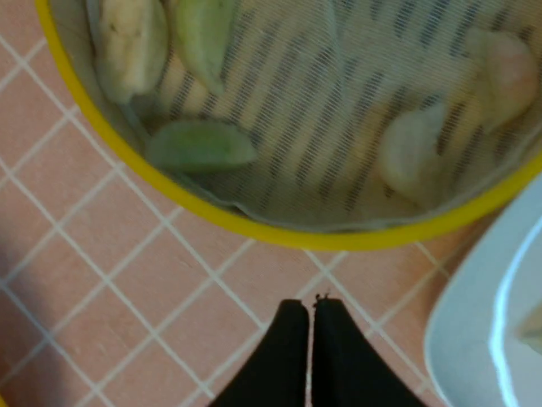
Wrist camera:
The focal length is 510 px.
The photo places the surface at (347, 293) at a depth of 0.273 m.
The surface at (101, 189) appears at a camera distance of 0.288 m.
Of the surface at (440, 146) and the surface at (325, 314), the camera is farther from the surface at (440, 146).
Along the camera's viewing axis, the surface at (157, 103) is 0.251 m out.
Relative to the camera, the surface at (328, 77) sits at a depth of 0.248 m.
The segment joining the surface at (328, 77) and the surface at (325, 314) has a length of 0.167 m.
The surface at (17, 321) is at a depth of 0.293 m.
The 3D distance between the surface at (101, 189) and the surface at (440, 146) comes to 0.181 m.
